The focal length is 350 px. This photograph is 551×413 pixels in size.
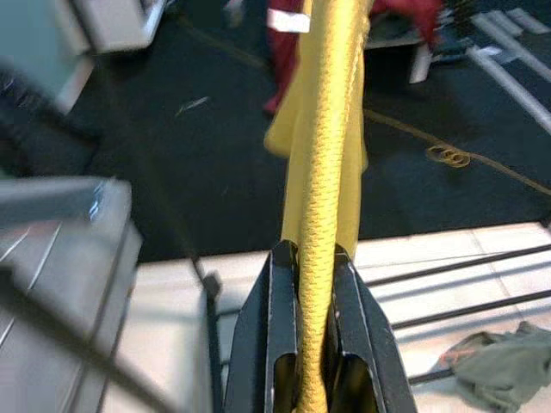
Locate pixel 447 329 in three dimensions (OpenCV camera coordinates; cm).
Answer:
(39.4, 28.8, 81.5)

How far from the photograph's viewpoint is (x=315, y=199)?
3.08 inches

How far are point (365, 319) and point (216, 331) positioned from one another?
826 millimetres

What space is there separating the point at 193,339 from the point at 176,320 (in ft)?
0.221

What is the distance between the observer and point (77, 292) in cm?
58.5

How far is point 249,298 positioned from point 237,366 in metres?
0.015

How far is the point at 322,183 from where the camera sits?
0.257ft

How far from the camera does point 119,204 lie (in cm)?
74.4

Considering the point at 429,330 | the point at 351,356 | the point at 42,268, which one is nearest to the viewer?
the point at 351,356

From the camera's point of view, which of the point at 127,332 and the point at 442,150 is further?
the point at 442,150

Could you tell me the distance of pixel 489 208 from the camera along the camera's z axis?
1.014 metres

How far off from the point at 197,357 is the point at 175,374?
0.060m

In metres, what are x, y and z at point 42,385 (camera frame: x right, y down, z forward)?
(-0.328, 0.250, 0.487)

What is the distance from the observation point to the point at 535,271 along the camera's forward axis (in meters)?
0.899

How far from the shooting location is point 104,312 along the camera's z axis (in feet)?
2.171

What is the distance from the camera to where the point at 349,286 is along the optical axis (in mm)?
76

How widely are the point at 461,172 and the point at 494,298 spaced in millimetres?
420

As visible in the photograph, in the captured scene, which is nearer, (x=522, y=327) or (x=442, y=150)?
(x=522, y=327)

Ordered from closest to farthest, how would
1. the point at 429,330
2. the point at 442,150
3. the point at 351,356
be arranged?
the point at 351,356 → the point at 429,330 → the point at 442,150

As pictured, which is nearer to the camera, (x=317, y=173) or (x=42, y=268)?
(x=317, y=173)

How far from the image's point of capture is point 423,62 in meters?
1.369

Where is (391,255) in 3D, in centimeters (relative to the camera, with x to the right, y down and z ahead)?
(30.1, 13.1, 93.5)

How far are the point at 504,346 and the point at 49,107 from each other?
1.349 meters
